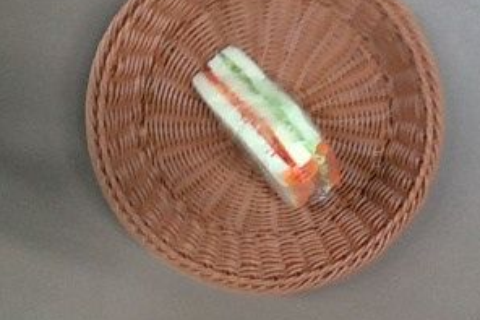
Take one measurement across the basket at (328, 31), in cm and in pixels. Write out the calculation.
Real size ≈ 28.9 cm
Edges: (86, 116), (441, 116)
Size in the image = 441 - 86 = 355 px
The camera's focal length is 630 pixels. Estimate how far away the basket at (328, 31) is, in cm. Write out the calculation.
Depth = focal length × real size / size in the image = 630 × 28.9 / 355 = 51.3 cm
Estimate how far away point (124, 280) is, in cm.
60.2
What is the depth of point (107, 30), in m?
0.50
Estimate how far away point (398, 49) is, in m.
0.52
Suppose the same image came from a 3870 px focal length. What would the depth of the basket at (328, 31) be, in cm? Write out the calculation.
Depth = focal length × real size / size in the image = 3870 × 28.9 / 355 = 315.1 cm
